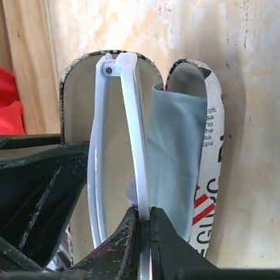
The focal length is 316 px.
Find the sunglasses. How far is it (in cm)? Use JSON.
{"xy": [137, 153], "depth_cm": 12.4}
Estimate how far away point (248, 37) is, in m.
0.146
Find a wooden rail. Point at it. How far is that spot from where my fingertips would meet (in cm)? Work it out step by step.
Where the fingertips would meet: at (149, 213), depth ≈ 14.9 cm
Wooden rail: at (21, 48), depth ≈ 38.8 cm
Forward = object depth − fingertip depth = 38.8 − 14.9 = 23.9 cm
Right of the fingertips ≈ -16.5 cm
Down from the fingertips ≈ -17.3 cm
Total distance = √(forward² + right² + down²) = √(23.9² + (-16.5)² + (-17.3)²) = 33.8 cm
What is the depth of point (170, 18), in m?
0.193
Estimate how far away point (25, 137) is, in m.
0.169
